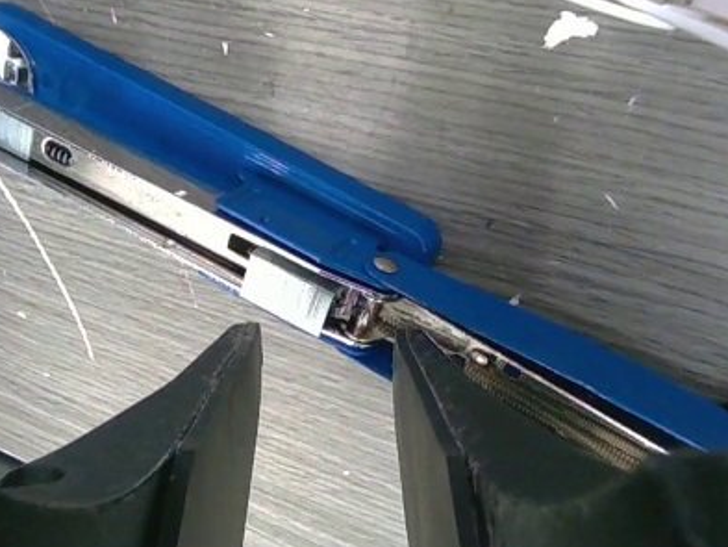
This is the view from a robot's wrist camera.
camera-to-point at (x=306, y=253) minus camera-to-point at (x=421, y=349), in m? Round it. 0.03 m.
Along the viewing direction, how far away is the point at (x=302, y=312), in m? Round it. 0.16 m.
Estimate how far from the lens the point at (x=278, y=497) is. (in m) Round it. 0.23 m.
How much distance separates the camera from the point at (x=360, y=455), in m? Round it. 0.21 m.
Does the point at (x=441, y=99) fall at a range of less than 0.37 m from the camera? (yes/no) Yes.
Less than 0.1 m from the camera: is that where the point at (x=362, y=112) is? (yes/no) No.
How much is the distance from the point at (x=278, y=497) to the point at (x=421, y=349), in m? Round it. 0.12 m.
